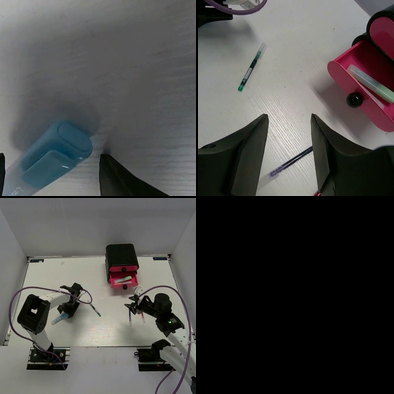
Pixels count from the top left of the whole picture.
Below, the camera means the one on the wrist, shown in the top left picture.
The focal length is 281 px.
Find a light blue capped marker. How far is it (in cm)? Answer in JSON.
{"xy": [48, 158], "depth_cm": 13.6}
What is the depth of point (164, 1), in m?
0.082
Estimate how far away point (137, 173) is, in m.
0.150
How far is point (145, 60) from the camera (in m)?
0.099
